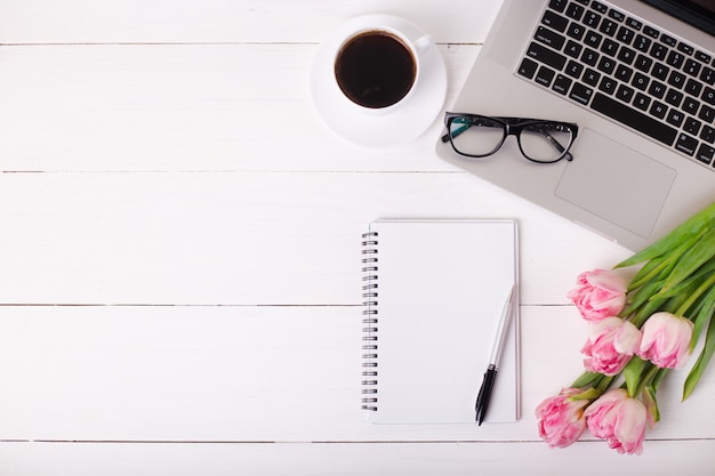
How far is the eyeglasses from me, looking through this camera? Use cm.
102.6
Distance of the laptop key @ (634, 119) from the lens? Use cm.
103.7
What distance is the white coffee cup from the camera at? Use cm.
100.7
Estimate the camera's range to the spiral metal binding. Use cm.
104.2
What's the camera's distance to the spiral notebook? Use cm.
104.2
